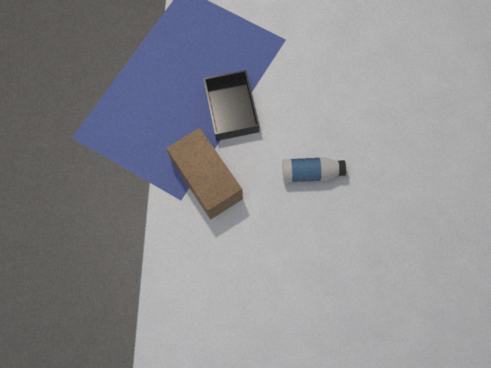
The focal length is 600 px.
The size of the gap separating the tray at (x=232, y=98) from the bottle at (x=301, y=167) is 80 mm.
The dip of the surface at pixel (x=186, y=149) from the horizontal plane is 0°.
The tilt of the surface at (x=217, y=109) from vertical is 90°.
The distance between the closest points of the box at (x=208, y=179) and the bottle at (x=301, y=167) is 83 mm.
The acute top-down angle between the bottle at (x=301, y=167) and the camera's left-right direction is 2°.
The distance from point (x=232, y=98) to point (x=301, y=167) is 215 mm.
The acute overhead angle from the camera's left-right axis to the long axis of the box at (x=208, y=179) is 57°.
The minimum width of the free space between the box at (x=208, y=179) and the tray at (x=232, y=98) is 22 mm.
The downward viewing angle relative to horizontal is 72°.
